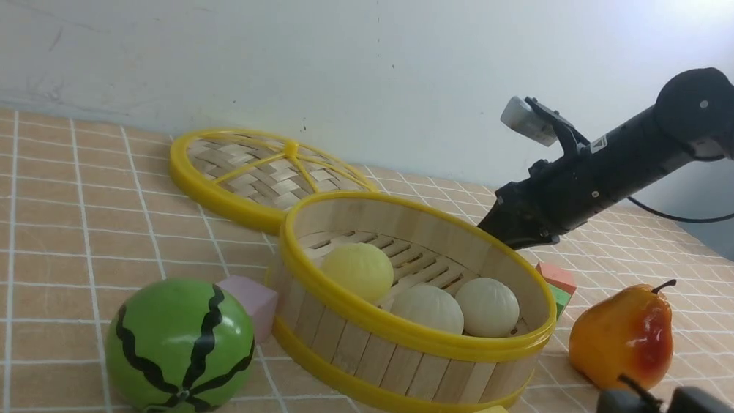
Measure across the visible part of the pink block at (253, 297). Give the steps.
True size ≈ 4.0 cm
Edges: (238, 276), (272, 324)
Size in the image = √((272 - 238)² + (324 - 276)²) = 59 px
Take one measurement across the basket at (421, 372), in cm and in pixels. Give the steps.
True size ≈ 19.6 cm
Edges: (276, 259), (537, 358)
Size in the image = √((537 - 276)² + (358 - 259)²) = 279 px
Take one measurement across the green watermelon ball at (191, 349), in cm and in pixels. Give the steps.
True size ≈ 7.4 cm
Edges: (105, 349), (252, 349)
Size in the image = 252 - 105 = 147 px
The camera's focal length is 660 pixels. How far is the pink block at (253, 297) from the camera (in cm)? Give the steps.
Distance from the camera = focal length · true size / size in the image = 660 · 4.0 / 59 = 44.7 cm
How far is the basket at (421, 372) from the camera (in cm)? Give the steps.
Distance from the camera = focal length · true size / size in the image = 660 · 19.6 / 279 = 46.4 cm
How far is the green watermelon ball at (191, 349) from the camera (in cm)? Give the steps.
Distance from the camera = focal length · true size / size in the image = 660 · 7.4 / 147 = 33.2 cm
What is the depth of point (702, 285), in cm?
93.1
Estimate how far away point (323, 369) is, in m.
0.439
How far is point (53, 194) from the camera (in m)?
0.543
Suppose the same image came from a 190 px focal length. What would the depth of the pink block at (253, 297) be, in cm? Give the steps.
Distance from the camera = focal length · true size / size in the image = 190 · 4.0 / 59 = 12.9 cm
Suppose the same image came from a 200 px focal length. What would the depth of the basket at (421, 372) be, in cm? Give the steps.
Distance from the camera = focal length · true size / size in the image = 200 · 19.6 / 279 = 14.1 cm
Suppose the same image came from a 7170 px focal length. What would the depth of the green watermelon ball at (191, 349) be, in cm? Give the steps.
Distance from the camera = focal length · true size / size in the image = 7170 · 7.4 / 147 = 360.9 cm
